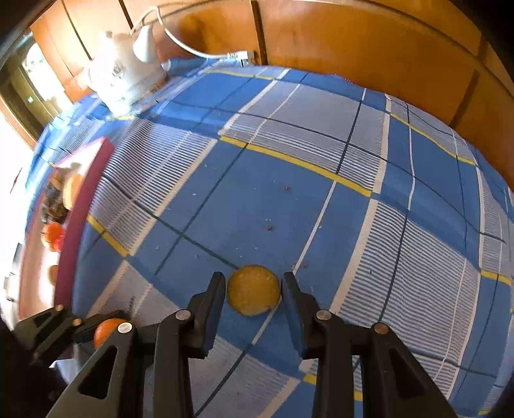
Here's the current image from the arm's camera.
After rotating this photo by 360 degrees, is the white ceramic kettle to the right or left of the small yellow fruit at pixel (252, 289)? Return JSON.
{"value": "left"}
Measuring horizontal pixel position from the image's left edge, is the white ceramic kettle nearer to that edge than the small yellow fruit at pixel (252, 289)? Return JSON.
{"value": "yes"}
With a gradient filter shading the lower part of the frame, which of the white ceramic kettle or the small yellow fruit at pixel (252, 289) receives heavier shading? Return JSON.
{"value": "the small yellow fruit"}
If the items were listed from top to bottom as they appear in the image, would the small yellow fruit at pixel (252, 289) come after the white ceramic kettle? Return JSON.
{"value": "yes"}
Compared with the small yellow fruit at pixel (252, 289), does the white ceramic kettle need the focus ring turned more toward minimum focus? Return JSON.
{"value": "no"}
